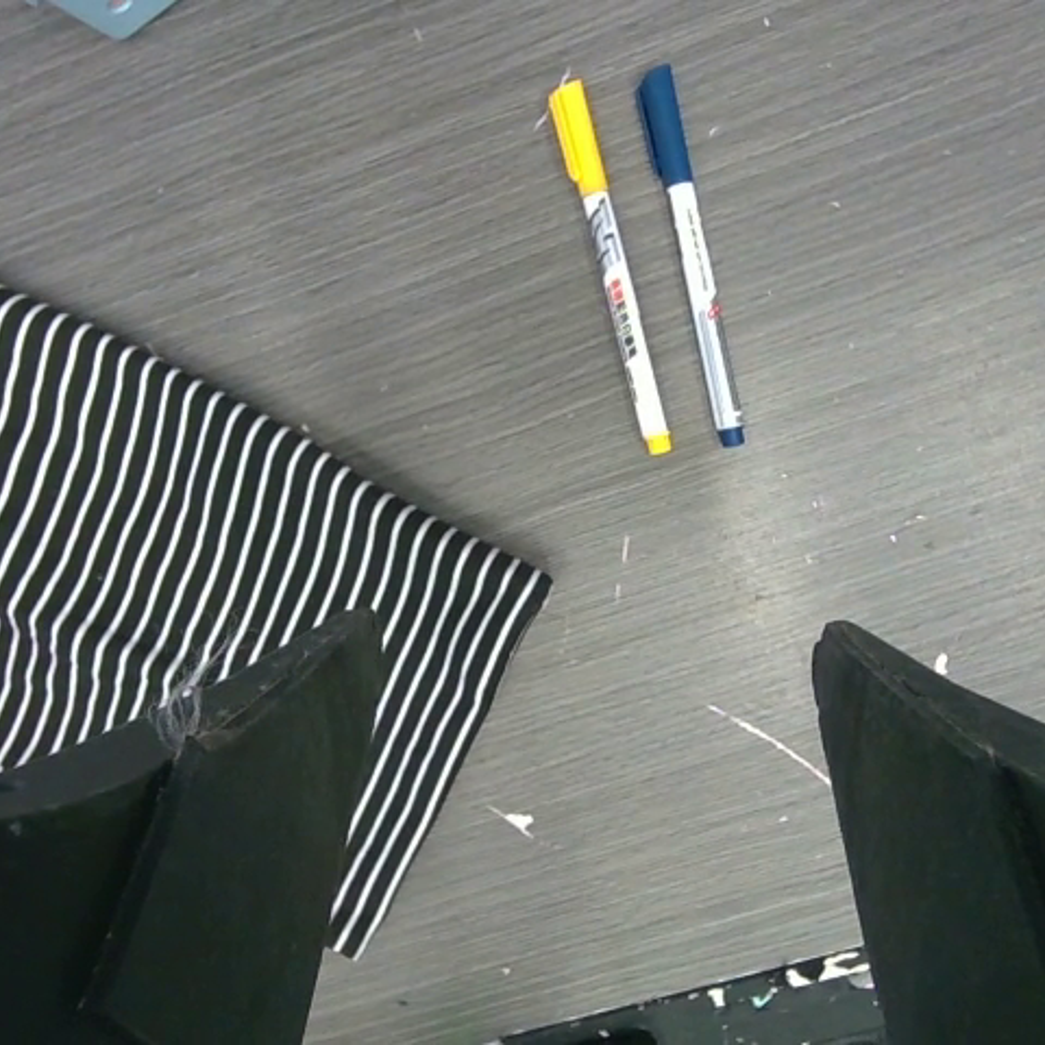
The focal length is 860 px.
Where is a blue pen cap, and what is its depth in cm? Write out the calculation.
Pixel: (656, 96)
Edge pixels: (651, 71), (674, 184)
Apparent size = √((674 - 651)² + (184 - 71)²) = 115 px
Physical size ≈ 4.1 cm
Depth = focal length · physical size / apparent size = 860 · 4.1 / 115 = 30.7 cm
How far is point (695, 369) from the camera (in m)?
0.334
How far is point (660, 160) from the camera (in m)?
0.315
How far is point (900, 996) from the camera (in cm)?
11.1
